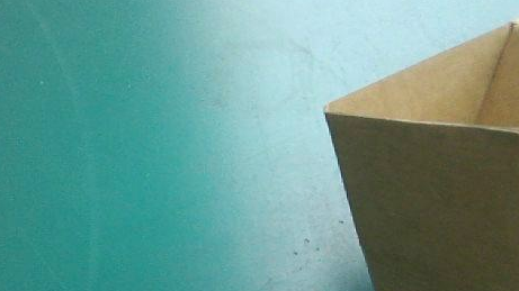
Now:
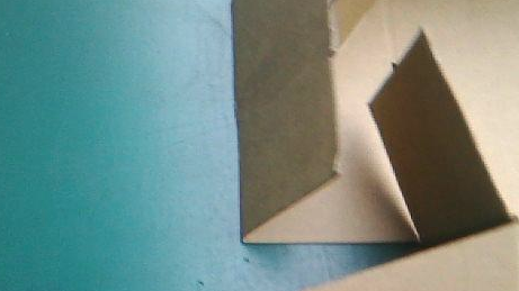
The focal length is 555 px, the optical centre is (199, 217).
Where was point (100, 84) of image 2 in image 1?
[219, 105]
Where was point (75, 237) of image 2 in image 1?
[210, 216]
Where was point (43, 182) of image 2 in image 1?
[183, 179]
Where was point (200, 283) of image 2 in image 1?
[307, 243]
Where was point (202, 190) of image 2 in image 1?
[303, 175]
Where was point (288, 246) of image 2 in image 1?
hidden
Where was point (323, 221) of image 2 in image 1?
hidden
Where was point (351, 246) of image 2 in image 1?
hidden
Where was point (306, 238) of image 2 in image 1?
hidden
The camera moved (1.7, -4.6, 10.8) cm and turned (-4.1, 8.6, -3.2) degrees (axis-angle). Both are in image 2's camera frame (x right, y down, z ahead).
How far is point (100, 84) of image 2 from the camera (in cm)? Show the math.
Same point in image 1: (219, 105)
Lens distortion: small
Corrected for the turn = (219, 105) rotated by (4.1, -8.6, 3.2) degrees = (143, 61)
Parallax in x = 143 - 100 = 43 px
Pixels from centre = 143 - 199 = -56 px
Depth = (focal length * move right - pixels from centre * move ahead) / parallax = (555 * 1.7 - (-56) * 10.8) / 43 = (943.5 - (-604.8)) / 43 = 1548.3 / 43 = 36.0 cm
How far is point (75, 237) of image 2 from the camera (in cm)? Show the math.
Same point in image 1: (210, 216)
Lens distortion: small
Corrected for the turn = (210, 216) rotated by (4.1, -8.6, 3.2) degrees = (127, 174)
Parallax in y = 174 - 237 = -63 px
Pixels from centre = 174 - 217 = -43 px
Depth = (focal length * move down - pixels from centre * move ahead) / parallax = (555 * (-4.6) - (-43) * 10.8) / (-63) = (-2553 - (-464.4)) / (-63) = -2088.6 / (-63) = 33.2 cm
